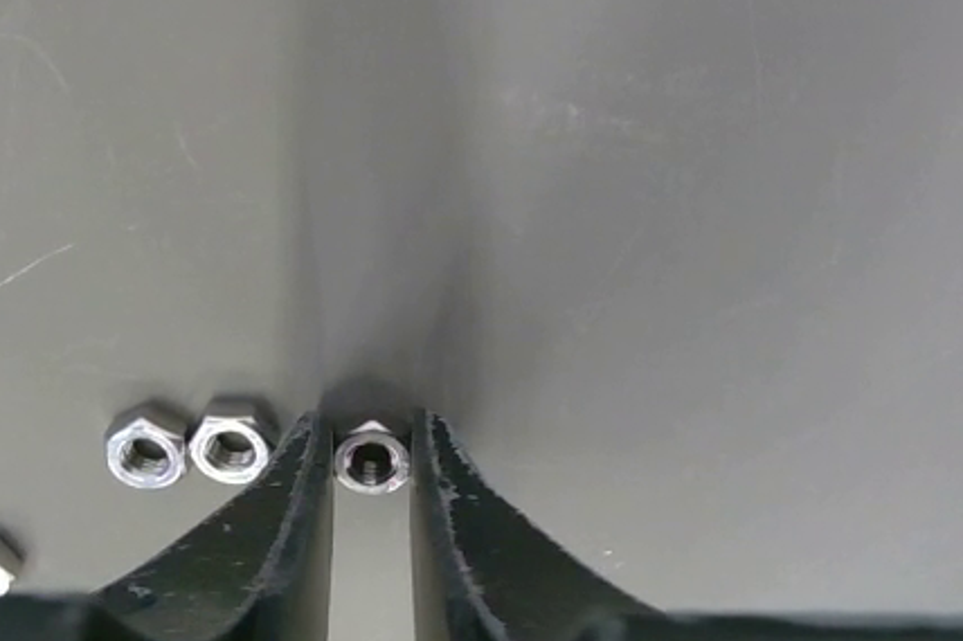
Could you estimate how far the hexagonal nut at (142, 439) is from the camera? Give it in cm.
15.3

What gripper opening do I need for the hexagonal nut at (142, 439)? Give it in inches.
0.5

